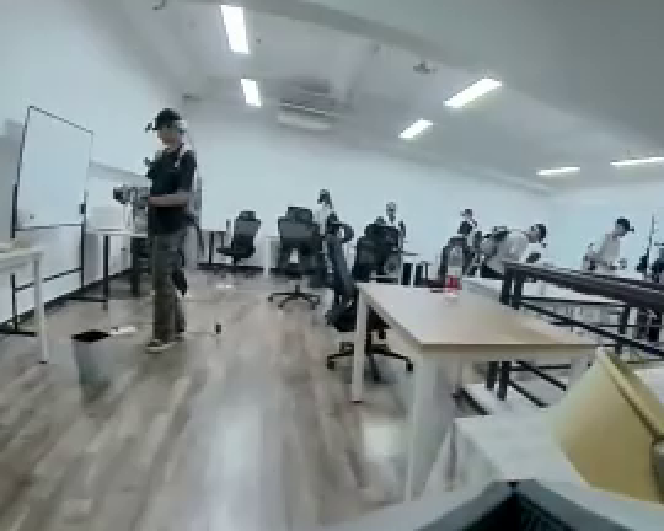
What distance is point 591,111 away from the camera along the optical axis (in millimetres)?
2110

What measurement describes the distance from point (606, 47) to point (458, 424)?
2.851 m

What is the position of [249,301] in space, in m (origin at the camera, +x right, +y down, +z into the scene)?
(-1.117, 0.468, 5.390)

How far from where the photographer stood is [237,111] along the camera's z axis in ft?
23.002

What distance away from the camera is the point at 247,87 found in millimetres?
5712

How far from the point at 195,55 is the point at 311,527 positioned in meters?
6.456

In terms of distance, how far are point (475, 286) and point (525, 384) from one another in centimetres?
123.6

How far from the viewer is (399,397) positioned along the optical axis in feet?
8.243

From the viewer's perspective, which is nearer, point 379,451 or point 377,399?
point 379,451

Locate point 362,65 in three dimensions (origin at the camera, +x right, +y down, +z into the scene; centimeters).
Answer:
(27.1, -292.3, 534.8)

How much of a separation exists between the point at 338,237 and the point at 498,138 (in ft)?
13.906

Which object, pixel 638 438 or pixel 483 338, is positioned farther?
pixel 483 338

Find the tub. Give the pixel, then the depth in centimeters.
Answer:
(608,428), 11.9 centimeters

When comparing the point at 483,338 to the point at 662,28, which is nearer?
the point at 483,338

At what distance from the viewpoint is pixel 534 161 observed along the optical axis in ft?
17.984

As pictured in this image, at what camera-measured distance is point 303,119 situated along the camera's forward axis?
694.9 centimetres

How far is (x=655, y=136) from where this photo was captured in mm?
2147

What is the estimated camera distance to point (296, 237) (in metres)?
4.998
